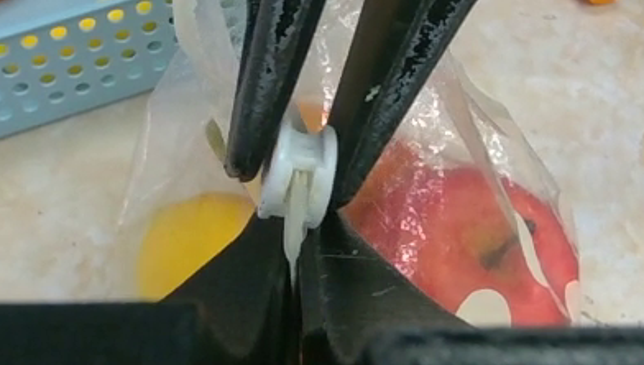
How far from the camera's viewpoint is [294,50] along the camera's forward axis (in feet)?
0.33

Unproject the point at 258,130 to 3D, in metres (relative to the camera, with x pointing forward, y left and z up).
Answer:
(0.111, 0.010, 0.008)

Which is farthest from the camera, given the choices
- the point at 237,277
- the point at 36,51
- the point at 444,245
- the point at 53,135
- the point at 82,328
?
the point at 53,135

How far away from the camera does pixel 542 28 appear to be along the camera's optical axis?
442mm

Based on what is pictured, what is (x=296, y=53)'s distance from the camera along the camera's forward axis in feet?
0.33

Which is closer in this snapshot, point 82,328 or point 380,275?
point 82,328

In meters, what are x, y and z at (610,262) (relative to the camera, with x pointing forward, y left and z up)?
(0.359, -0.141, -0.038)

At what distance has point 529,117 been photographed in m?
0.41

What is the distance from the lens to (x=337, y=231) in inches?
4.44

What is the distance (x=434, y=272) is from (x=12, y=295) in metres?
0.23

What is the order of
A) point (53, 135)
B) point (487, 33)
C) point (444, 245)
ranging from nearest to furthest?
1. point (444, 245)
2. point (53, 135)
3. point (487, 33)

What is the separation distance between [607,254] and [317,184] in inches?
11.49

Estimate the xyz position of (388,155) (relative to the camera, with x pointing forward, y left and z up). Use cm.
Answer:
(24.4, -2.3, 1.0)

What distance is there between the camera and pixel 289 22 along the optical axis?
0.10 metres

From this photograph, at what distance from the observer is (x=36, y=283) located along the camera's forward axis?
354mm

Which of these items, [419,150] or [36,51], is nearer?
[419,150]

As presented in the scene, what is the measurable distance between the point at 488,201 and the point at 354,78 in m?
0.13

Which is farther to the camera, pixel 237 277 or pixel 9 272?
pixel 9 272

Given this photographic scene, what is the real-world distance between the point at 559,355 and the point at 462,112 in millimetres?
222

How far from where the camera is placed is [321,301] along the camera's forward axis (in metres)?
0.09

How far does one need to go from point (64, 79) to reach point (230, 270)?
1.039 feet

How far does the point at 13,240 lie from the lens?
367mm
